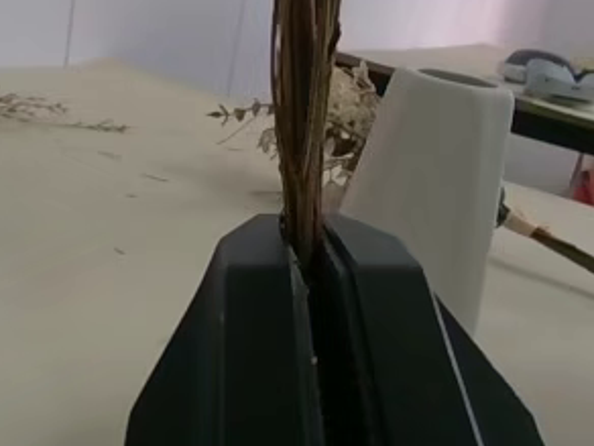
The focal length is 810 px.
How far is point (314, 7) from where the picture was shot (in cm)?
8.6

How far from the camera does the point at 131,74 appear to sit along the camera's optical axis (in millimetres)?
947

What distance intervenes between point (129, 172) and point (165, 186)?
3.5cm

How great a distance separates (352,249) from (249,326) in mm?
17

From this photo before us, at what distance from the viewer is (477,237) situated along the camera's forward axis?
29.5cm

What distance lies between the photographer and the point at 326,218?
92 mm

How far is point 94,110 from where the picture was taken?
748 millimetres

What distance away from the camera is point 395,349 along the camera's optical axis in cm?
7.0

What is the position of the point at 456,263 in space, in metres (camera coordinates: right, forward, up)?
(0.057, 0.295, -0.015)

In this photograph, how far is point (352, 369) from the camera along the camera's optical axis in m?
0.069

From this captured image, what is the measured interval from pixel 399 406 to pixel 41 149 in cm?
58.2

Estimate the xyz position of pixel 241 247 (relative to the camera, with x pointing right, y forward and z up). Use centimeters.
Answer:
(-0.6, 8.2, -0.2)

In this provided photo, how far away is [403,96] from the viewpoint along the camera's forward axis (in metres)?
0.300

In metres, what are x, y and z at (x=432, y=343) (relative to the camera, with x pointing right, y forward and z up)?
(0.012, 0.072, -0.010)

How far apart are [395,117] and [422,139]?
0.58 inches

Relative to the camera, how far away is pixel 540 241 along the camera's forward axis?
560mm

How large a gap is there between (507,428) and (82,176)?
0.532 meters
